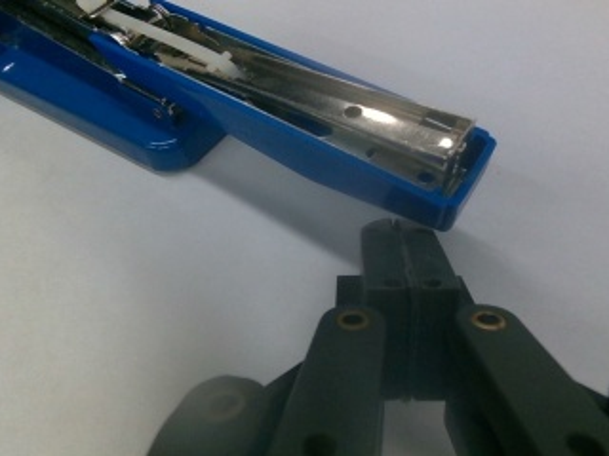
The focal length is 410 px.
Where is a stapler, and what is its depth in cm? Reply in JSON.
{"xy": [269, 114], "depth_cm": 10.0}
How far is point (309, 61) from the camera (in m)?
0.109
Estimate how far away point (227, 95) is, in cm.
10.4
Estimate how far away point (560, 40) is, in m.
0.169
